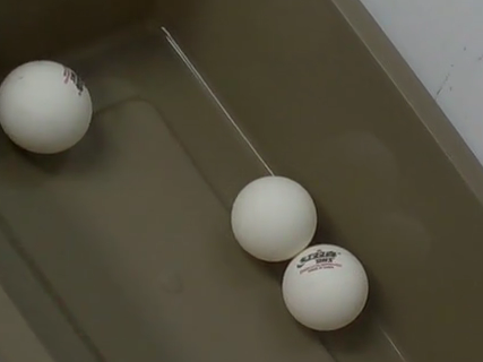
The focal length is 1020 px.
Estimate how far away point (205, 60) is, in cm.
52.0
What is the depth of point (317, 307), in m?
0.465
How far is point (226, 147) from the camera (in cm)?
51.3
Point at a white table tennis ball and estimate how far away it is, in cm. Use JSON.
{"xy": [44, 103], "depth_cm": 43.6}
